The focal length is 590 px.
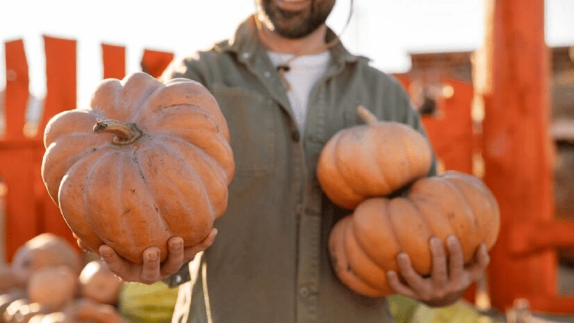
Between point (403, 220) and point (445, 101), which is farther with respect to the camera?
point (445, 101)

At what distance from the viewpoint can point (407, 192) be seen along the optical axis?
2203 millimetres

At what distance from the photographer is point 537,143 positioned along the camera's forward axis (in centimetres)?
471

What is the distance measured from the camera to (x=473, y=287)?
16.1 feet

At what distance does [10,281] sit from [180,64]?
9.55 feet

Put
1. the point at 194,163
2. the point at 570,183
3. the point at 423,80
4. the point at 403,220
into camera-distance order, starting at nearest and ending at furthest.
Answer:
the point at 194,163
the point at 403,220
the point at 570,183
the point at 423,80

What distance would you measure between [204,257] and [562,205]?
674cm

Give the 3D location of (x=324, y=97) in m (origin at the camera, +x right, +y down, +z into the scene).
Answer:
(0.14, -0.25, 2.27)

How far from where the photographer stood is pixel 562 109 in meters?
8.39

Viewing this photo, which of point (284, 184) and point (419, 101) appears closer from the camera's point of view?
point (284, 184)

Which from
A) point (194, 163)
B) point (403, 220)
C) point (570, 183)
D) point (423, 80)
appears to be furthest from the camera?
point (423, 80)

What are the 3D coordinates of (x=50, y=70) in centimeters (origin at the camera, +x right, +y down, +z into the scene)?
(-182, -70, 452)

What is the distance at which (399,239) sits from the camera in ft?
6.66

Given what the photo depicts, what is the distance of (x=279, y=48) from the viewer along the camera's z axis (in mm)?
2400

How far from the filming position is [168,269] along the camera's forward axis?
5.36ft

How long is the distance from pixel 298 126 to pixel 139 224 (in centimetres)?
84

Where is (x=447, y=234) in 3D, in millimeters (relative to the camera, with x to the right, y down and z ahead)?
(546, 250, 2004)

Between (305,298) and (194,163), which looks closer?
(194,163)

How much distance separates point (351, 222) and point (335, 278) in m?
0.22

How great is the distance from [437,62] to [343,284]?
979 centimetres

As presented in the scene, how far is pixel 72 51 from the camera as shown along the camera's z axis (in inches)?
179

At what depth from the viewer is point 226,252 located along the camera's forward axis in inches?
81.7

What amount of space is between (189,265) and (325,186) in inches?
23.3
